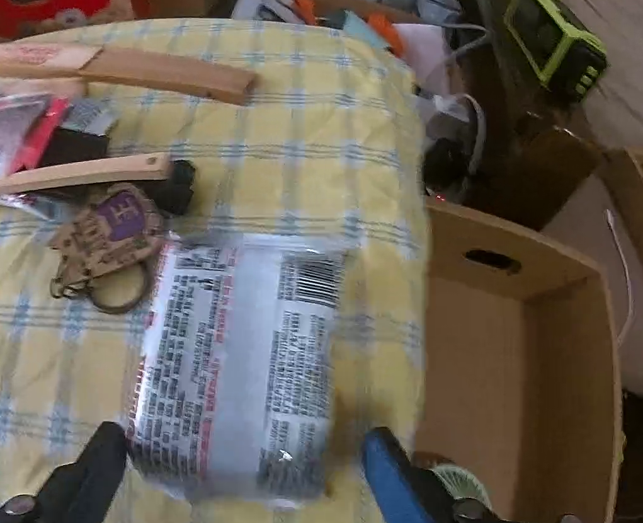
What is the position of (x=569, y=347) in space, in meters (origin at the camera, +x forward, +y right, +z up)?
(0.349, 0.271, -0.076)

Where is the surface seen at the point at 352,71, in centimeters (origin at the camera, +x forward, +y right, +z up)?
(23.8, 2.6, 12.7)

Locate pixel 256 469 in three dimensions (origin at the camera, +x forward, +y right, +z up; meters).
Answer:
(0.094, -0.016, -0.057)

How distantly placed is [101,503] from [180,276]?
0.073 meters

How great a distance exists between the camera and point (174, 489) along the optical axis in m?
0.095

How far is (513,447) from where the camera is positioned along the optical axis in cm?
33.2

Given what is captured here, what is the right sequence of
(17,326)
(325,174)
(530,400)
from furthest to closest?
(530,400) > (325,174) > (17,326)

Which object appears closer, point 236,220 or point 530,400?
point 236,220

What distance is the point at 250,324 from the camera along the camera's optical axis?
0.112m

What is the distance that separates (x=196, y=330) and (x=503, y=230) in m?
0.293

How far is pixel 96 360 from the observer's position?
0.419ft

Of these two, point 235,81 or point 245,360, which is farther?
point 235,81

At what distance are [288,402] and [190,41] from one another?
25.6 centimetres

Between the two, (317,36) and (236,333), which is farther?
(317,36)

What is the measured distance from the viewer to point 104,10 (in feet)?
1.517

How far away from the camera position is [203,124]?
7.71 inches

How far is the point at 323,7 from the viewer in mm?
562

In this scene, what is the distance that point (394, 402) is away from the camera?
14.2 centimetres

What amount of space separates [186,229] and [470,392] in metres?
0.317

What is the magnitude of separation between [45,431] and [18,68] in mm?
266

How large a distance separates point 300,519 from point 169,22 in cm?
33.6

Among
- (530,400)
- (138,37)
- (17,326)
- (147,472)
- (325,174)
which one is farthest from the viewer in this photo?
(530,400)

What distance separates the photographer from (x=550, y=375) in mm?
365
